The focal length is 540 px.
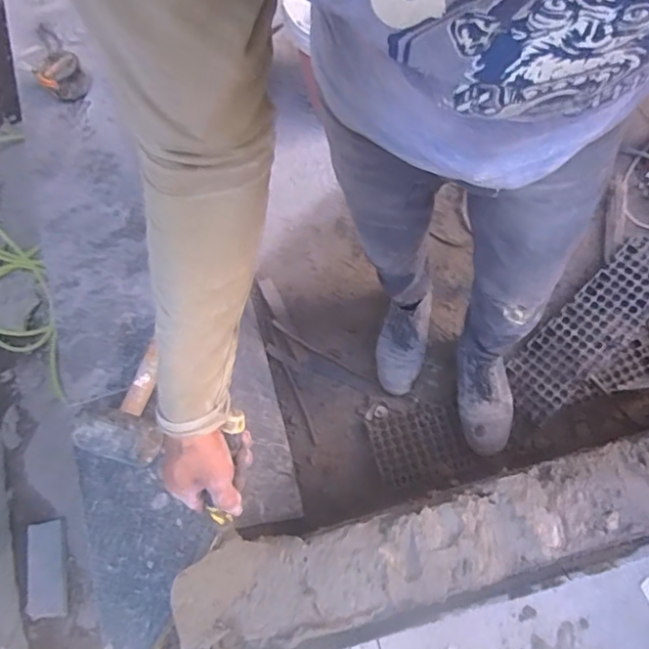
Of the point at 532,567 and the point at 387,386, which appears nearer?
the point at 532,567

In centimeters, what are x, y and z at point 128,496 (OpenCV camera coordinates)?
(-26.5, 23.4, 72.8)

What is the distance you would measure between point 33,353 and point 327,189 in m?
0.859

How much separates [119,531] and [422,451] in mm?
744

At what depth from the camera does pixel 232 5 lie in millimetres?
283

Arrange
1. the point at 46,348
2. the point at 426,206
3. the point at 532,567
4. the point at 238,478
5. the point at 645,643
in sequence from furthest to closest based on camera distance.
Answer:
the point at 46,348
the point at 645,643
the point at 426,206
the point at 532,567
the point at 238,478

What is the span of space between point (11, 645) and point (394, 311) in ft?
3.502

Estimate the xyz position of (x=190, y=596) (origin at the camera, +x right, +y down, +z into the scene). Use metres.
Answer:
(-0.141, 0.288, 0.556)

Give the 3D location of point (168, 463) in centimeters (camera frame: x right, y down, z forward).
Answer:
(-15.3, 13.8, 53.0)

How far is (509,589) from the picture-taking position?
63.8 cm

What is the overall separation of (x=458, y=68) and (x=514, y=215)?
364 mm

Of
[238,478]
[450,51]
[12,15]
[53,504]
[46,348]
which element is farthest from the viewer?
[46,348]

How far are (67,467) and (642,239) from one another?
1459mm

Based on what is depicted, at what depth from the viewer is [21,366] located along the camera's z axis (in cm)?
128.9

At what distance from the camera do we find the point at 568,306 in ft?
4.322

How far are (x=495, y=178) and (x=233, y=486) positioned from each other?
40.0cm

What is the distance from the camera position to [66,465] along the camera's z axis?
120.2 centimetres

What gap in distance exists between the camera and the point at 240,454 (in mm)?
547

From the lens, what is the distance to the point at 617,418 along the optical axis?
125.3cm

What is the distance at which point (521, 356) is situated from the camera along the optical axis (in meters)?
1.311

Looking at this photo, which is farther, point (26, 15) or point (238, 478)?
point (26, 15)

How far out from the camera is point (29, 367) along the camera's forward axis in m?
1.283

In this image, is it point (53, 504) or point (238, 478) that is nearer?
point (238, 478)
